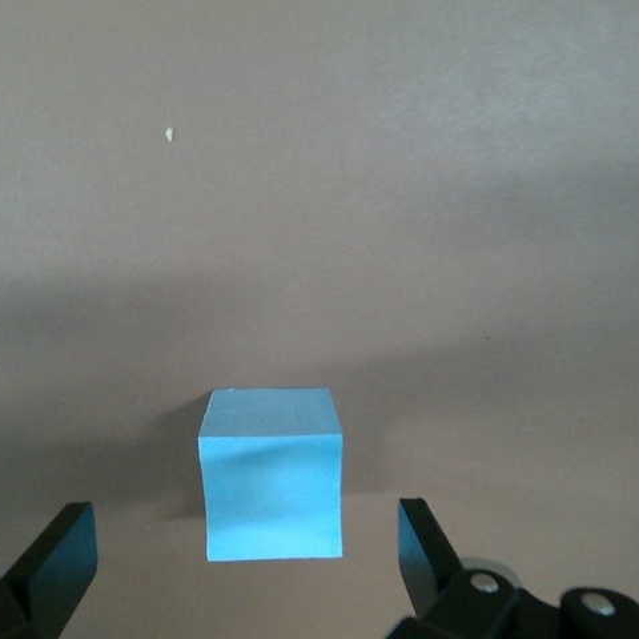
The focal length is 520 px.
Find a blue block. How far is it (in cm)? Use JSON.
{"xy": [270, 473], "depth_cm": 21.0}
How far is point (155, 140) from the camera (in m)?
0.24
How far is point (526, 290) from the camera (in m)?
0.26
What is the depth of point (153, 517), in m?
0.28
